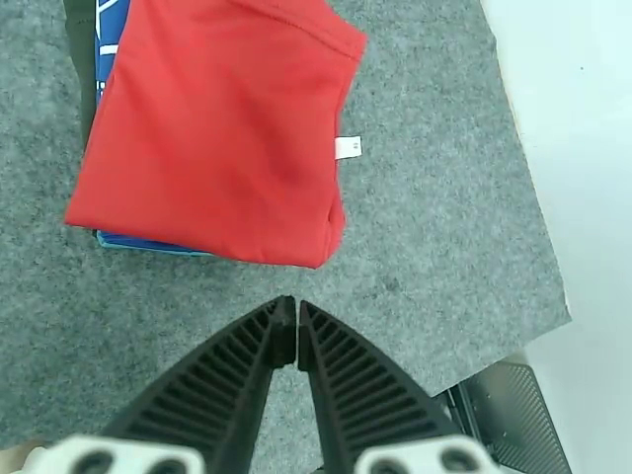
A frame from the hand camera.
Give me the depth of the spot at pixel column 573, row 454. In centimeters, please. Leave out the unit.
86
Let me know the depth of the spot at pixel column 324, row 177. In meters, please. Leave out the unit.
0.27
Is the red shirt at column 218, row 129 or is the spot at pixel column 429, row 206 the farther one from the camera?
spot at pixel column 429, row 206
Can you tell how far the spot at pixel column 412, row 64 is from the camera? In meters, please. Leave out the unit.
0.41
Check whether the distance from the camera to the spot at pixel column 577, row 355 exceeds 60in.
No.
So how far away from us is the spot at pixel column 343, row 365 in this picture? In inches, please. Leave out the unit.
4
